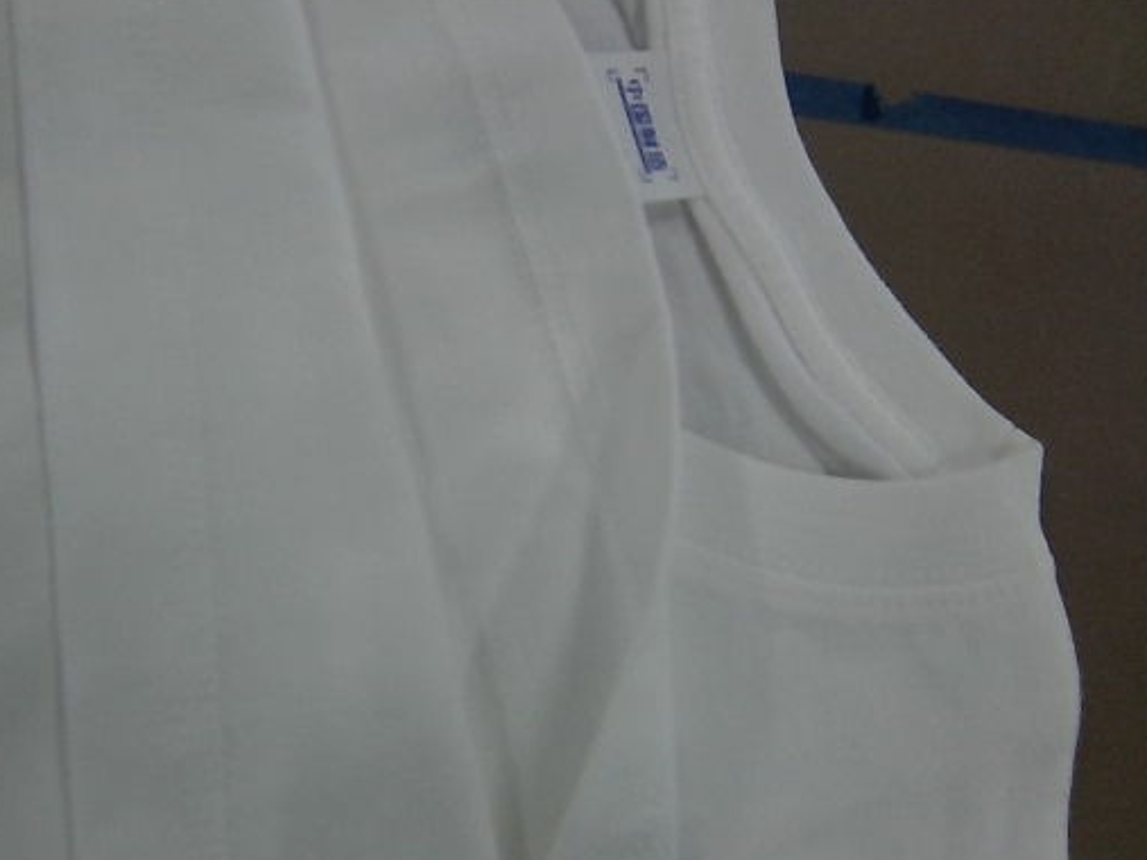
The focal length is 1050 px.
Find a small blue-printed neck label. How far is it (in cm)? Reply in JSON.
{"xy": [634, 80], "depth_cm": 20.4}
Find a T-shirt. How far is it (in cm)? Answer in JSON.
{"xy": [387, 537], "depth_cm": 17.0}
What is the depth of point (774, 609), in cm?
18.9
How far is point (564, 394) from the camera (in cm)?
18.5
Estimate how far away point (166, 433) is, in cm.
16.4
